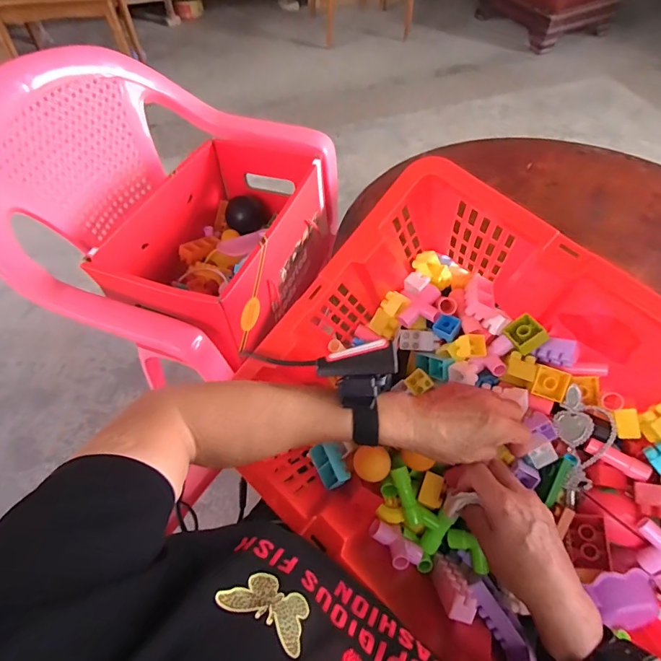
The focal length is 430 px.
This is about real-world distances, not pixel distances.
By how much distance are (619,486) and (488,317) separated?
201mm

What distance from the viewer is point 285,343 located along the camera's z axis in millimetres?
415

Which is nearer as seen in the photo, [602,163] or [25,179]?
[25,179]

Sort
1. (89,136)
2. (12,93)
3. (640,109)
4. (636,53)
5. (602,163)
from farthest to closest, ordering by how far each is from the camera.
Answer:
(636,53)
(640,109)
(602,163)
(89,136)
(12,93)

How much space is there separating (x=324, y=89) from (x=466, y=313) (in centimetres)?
182.1

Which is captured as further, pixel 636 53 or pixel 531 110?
pixel 636 53

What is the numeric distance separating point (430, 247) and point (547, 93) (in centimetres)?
182.7

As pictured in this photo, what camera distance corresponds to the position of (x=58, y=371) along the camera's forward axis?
113.6 centimetres

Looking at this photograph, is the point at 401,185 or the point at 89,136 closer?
the point at 401,185

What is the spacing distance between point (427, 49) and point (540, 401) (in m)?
2.13

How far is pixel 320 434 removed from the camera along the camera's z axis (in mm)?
367

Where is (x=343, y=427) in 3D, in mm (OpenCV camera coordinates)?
(11, 82, 366)

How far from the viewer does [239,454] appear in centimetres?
35.8

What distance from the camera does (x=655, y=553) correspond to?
1.262ft

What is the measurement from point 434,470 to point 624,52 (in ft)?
8.23

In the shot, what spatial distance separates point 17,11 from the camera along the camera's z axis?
1477 millimetres

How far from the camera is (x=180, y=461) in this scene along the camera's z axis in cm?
32.9

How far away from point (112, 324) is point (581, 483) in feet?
1.98

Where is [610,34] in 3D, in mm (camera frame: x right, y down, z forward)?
(1365, -1439, 2102)

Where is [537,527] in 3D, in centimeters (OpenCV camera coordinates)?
(16.6, 15.8, 34.6)

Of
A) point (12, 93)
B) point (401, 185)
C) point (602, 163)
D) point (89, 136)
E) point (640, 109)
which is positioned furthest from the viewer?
point (640, 109)

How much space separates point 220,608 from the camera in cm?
24.7

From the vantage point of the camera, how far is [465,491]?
1.307 ft
